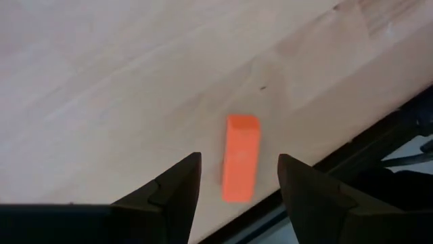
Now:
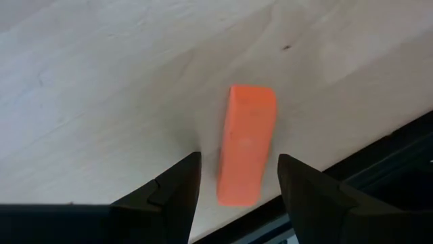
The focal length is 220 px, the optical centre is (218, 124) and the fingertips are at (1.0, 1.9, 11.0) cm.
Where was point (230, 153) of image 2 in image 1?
[228, 165]
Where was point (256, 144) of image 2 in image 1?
[247, 155]
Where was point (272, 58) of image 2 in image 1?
[253, 96]
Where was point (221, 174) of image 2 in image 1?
[224, 180]
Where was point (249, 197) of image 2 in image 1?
[247, 195]
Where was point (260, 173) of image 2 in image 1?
[253, 176]
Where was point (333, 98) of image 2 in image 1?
[299, 119]
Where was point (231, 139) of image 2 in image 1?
[228, 155]
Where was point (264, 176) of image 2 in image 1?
[256, 178]
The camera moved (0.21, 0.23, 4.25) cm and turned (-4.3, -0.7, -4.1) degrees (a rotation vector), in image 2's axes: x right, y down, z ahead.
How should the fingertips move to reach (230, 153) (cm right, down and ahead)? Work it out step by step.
In image 1: (228, 165)
Lens distortion: small
With the camera's turn undone = (228, 165) rotated by (4.3, 0.7, 4.1) degrees = (228, 149)
Parallax in y = 149 - 153 = -4 px, too small to triangulate
Depth ~ 10.2 cm
Right of the camera = (x - centre x) * depth / focal length = (230 - 218) * 10.2 / 220 = 0.6 cm
Down from the camera = (y - centre y) * depth / focal length = (153 - 124) * 10.2 / 220 = 1.3 cm
From the fingertips = (right, down, depth) - fingertips = (0.6, 1.3, 10.2) - (1.0, 1.9, 11.0) = (-0.4, -0.6, -0.8) cm
Between the fingers? yes
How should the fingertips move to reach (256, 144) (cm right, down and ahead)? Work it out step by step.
In image 1: (247, 155)
Lens distortion: small
With the camera's turn undone = (247, 155) rotated by (4.3, 0.7, 4.1) degrees = (248, 140)
Parallax in x = 248 - 256 = -8 px, too small to triangulate
Depth ~ 10.1 cm
Right of the camera = (x - centre x) * depth / focal length = (256 - 218) * 10.1 / 220 = 1.7 cm
Down from the camera = (y - centre y) * depth / focal length = (144 - 124) * 10.1 / 220 = 0.9 cm
From the fingertips = (right, down, depth) - fingertips = (1.7, 0.9, 10.1) - (1.0, 1.9, 11.0) = (0.7, -1.0, -0.9) cm
Between the fingers? maybe
